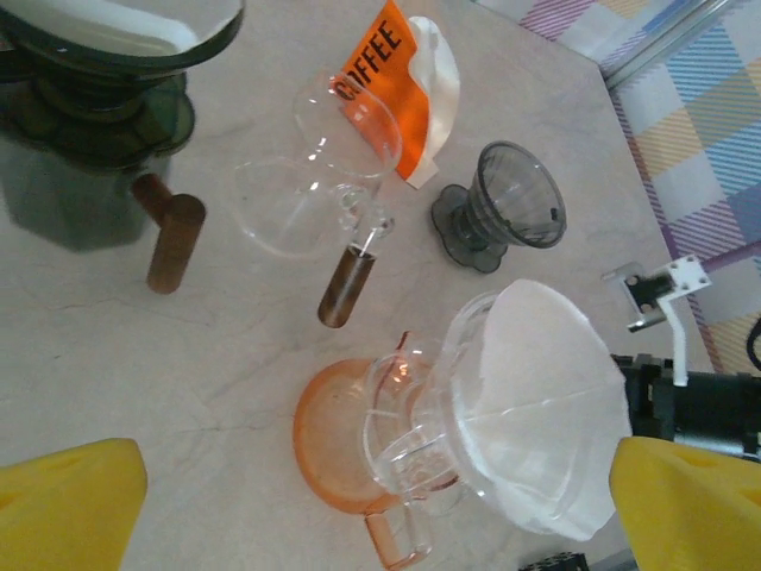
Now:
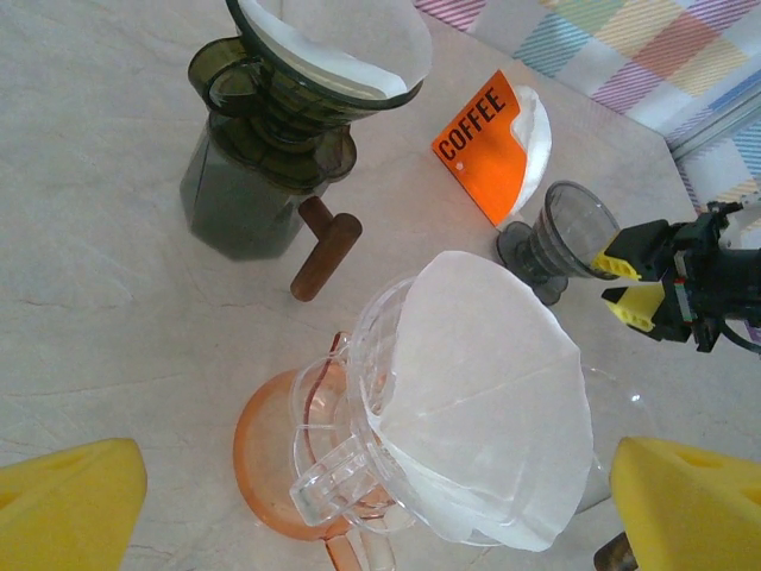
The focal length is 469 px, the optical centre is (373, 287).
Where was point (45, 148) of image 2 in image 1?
out of view
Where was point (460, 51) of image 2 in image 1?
out of view
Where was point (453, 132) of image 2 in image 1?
[349, 75]
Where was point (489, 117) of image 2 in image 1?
[385, 55]
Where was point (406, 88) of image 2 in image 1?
[198, 38]
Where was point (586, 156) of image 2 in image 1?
[512, 91]
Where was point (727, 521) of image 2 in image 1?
on the gripper
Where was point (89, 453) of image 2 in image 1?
on the gripper
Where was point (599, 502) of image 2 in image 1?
hidden
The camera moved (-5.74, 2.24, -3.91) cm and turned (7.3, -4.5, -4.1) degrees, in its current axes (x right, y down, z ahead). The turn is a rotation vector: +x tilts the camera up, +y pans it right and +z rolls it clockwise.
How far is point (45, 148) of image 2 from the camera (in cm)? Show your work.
Same point in image 1: out of view, so can't triangulate
Estimated depth ≈ 30.6 cm
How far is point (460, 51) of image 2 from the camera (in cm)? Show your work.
Same point in image 1: out of view, so can't triangulate
Estimated depth ≈ 63.1 cm
